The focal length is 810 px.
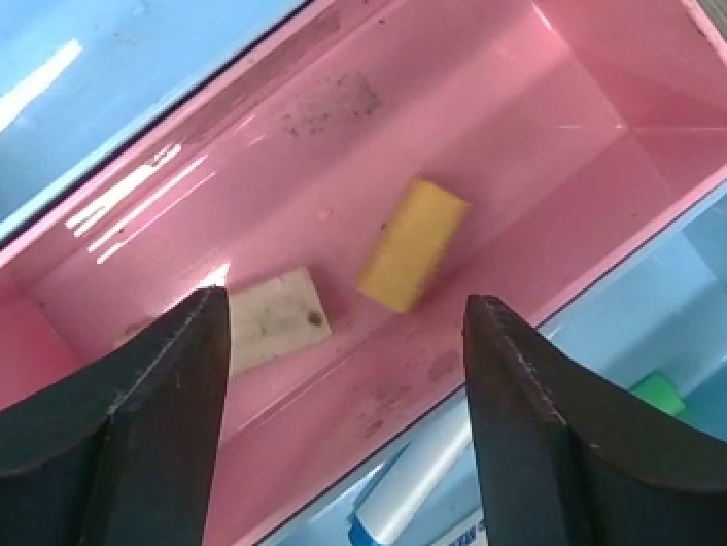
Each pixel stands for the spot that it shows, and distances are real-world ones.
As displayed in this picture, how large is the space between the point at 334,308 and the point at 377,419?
6.2 cm

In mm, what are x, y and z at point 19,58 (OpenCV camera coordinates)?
(-90, -56, 205)

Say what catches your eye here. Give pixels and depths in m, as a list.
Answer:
- tan block (279, 318): 0.210 m
- pink bin (583, 29): 0.195 m
- yellow block (412, 244): 0.196 m

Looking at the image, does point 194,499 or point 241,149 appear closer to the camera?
point 194,499

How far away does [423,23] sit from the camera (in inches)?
8.26

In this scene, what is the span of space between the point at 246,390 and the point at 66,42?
4.09 inches

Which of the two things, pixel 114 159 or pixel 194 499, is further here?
pixel 114 159

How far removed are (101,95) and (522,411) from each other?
15.3 cm

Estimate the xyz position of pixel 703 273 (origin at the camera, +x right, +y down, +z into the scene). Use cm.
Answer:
(9.5, 0.0, 22.7)

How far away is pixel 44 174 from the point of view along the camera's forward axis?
0.211 meters

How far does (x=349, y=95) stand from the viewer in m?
0.212

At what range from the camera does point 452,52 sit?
0.212 metres

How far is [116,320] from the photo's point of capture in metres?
0.219

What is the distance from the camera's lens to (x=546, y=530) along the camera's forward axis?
0.291 ft

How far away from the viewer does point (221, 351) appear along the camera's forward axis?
0.142 metres

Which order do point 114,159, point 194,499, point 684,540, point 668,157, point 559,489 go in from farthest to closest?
point 668,157 → point 114,159 → point 194,499 → point 559,489 → point 684,540

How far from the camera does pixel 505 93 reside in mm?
215

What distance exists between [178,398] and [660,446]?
60 mm
